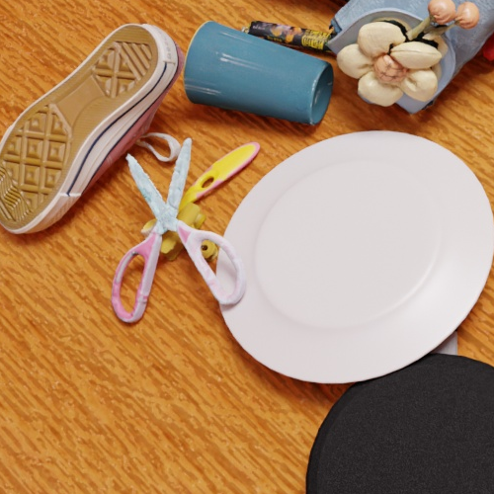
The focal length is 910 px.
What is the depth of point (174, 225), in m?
0.770
